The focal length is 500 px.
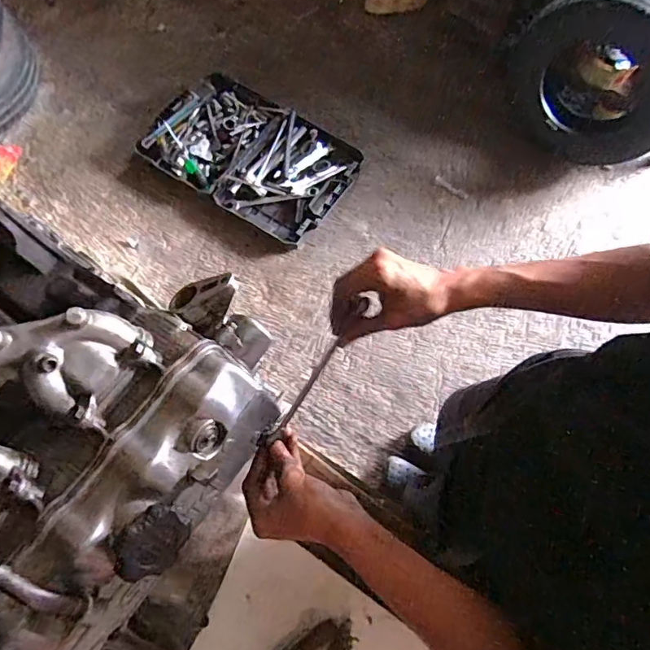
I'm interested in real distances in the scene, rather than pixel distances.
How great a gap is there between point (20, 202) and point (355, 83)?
1.167 m

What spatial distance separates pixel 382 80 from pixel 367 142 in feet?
0.965

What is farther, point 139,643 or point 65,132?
point 65,132

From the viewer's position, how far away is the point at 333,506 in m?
0.473

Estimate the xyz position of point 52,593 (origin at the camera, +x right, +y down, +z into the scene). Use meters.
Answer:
(-0.201, 0.198, 0.393)

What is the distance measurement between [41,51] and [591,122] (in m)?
1.778

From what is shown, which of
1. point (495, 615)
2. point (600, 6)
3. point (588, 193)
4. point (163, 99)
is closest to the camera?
point (495, 615)

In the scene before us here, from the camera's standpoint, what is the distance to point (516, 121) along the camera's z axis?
1587 millimetres

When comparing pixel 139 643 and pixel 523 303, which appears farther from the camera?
pixel 139 643

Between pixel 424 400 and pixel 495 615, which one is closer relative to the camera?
pixel 495 615

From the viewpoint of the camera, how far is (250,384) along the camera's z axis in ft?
1.580

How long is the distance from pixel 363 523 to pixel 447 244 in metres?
1.252

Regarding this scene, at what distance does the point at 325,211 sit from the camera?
155.8 centimetres

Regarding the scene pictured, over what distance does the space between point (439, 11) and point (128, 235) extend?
1.292 m

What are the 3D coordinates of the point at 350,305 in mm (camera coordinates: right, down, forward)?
(25, -19, 485)

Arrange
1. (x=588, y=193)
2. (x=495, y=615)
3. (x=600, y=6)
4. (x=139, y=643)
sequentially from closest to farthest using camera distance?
(x=495, y=615) < (x=139, y=643) < (x=600, y=6) < (x=588, y=193)

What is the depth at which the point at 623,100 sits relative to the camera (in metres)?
1.471

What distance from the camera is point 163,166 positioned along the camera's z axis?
1571 millimetres

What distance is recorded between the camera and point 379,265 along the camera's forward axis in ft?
1.507

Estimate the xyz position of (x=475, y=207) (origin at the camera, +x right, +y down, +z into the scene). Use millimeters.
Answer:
(492, -383, 1599)

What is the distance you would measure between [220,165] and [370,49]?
0.762 meters

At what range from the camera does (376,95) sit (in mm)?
1768

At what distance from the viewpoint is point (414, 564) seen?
17.60 inches
